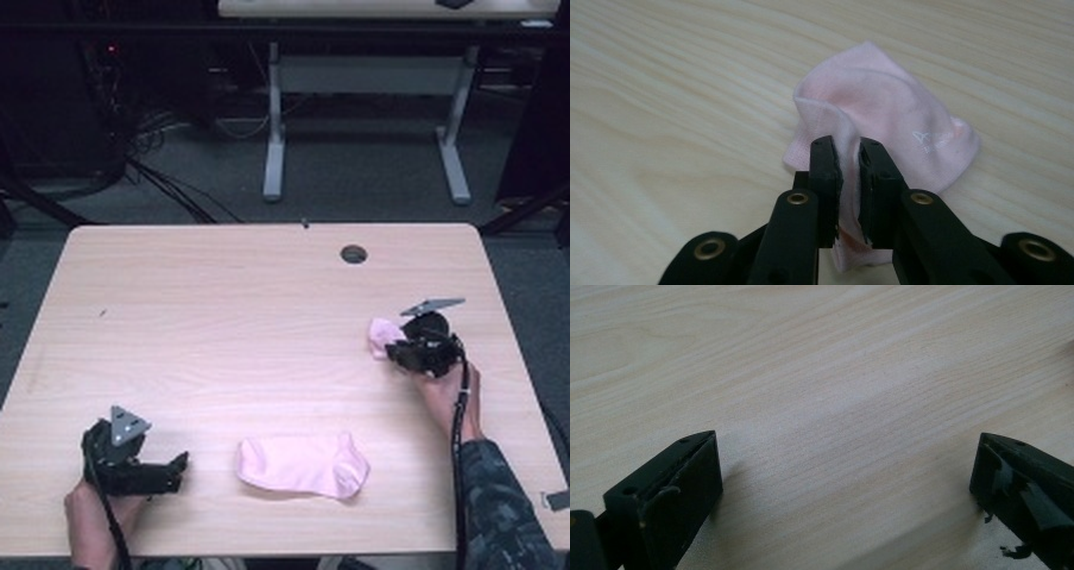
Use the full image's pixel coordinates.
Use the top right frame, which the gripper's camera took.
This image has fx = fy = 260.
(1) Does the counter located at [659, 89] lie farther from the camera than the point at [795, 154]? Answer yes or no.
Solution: yes
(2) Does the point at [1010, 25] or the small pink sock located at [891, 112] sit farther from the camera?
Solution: point at [1010, 25]
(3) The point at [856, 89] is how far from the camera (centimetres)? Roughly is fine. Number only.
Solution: 11
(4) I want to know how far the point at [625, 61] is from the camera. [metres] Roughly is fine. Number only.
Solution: 0.16
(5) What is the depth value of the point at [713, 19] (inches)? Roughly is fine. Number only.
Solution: 7
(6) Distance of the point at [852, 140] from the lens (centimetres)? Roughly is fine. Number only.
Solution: 10
